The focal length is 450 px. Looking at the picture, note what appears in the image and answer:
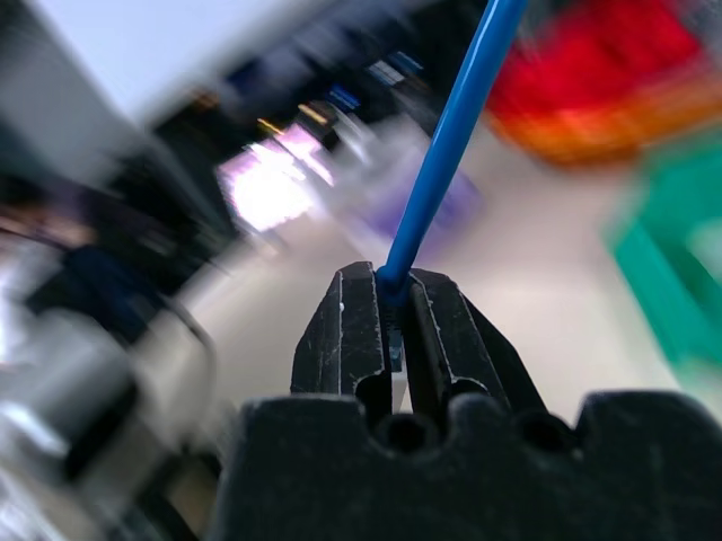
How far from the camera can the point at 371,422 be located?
2.63 inches

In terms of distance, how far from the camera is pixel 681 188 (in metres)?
0.28

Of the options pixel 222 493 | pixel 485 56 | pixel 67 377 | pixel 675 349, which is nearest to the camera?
pixel 222 493

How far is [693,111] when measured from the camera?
12.36 inches

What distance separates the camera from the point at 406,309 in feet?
0.31

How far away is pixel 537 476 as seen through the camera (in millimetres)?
53

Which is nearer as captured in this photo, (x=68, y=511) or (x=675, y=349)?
(x=68, y=511)

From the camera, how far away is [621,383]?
0.831ft

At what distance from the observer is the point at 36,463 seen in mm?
126

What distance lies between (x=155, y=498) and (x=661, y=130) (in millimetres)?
400

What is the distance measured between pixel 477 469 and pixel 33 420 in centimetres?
12.5

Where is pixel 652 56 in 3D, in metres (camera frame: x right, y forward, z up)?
(0.249, 0.371, 0.177)

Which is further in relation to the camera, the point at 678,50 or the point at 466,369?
the point at 678,50

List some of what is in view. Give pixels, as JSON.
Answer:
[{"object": "blue cable", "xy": [451, 140]}]

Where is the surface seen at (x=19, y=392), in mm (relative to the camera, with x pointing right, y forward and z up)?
(-102, 136, -38)

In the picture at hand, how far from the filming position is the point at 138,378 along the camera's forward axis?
15.8cm

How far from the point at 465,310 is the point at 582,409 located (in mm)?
26
